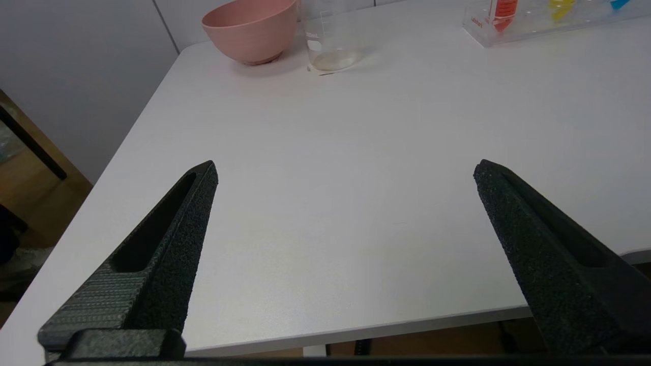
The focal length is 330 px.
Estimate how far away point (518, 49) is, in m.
0.402
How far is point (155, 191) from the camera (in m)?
0.340
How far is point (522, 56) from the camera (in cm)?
38.8
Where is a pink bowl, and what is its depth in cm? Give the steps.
Position in the image: (249, 26)
Edge pixels: (206, 32), (294, 32)
Apparent size = 294 - 206 = 88 px
True size: about 12.8 cm
Distance = focal length * true size / apparent size = 330 * 12.8 / 88 = 48.0 cm
